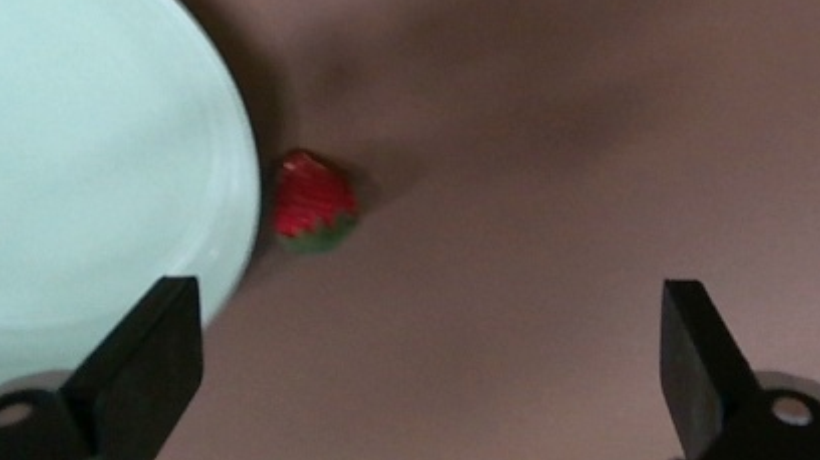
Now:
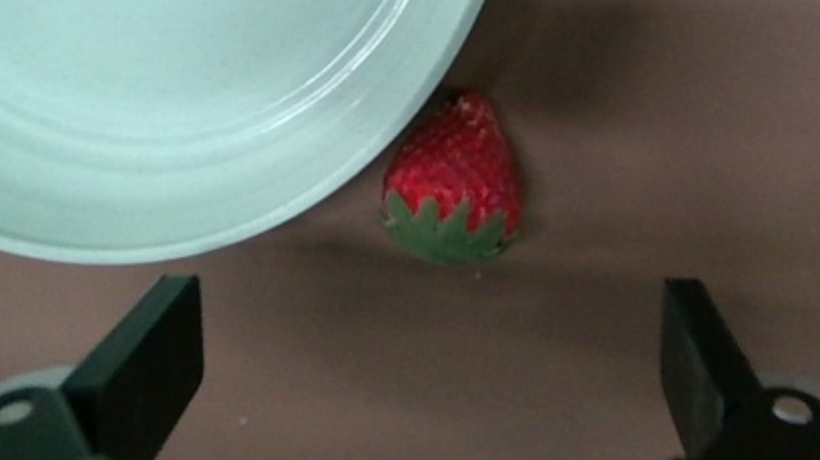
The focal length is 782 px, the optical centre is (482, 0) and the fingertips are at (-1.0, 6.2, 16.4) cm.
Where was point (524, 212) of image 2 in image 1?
[359, 194]
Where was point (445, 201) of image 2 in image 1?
[307, 224]
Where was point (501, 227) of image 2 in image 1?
[345, 215]
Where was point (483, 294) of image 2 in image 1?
[371, 243]
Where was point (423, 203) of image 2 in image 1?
[298, 232]
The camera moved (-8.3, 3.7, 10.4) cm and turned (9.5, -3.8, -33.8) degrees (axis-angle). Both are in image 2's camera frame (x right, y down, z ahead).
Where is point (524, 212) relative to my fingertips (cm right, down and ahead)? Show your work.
Same point in image 1: (359, 194)
Lens distortion: small
Without the rotation = (359, 194) rotated by (-9.5, 3.8, 33.8) degrees = (277, 235)
Parallax in x = 277 - 524 = -247 px
Pixels from centre = 277 - 482 = -205 px
Depth = (focal length * move right - pixels from centre * move ahead) / parallax = (782 * (-8.3) - (-205) * 10.4) / (-247) = (-6490.6 - (-2132)) / (-247) = -4358.6 / (-247) = 17.6 cm
Right of the camera = (x - centre x) * depth / focal length = (524 - 482) * 17.6 / 782 = 0.9 cm
Down from the camera = (y - centre y) * depth / focal length = (212 - 0) * 17.6 / 782 = 4.8 cm
Offset = (right, down, depth) - fingertips = (0.9, 4.8, 17.6) - (-1.0, 6.2, 16.4) = (1.9, -1.4, 1.2) cm
Would closing now pinch that exact spot? maybe
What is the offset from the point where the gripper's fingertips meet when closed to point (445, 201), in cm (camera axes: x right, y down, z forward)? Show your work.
Same point in image 1: (307, 224)
Lens distortion: small
Without the rotation = (307, 224) rotated by (-9.5, 3.8, 33.8) degrees = (215, 231)
Parallax in x = 215 - 445 = -230 px
Pixels from centre = 215 - 482 = -267 px
Depth = (focal length * move right - pixels from centre * move ahead) / parallax = (782 * (-8.3) - (-267) * 10.4) / (-230) = (-6490.6 - (-2776.8)) / (-230) = -3713.8 / (-230) = 16.1 cm
Right of the camera = (x - centre x) * depth / focal length = (445 - 482) * 16.1 / 782 = -0.8 cm
Down from the camera = (y - centre y) * depth / focal length = (201 - 0) * 16.1 / 782 = 4.1 cm
Offset = (right, down, depth) - fingertips = (-0.8, 4.1, 16.1) - (-1.0, 6.2, 16.4) = (0.2, -2.1, -0.3) cm
Would closing now pinch that exact spot? no
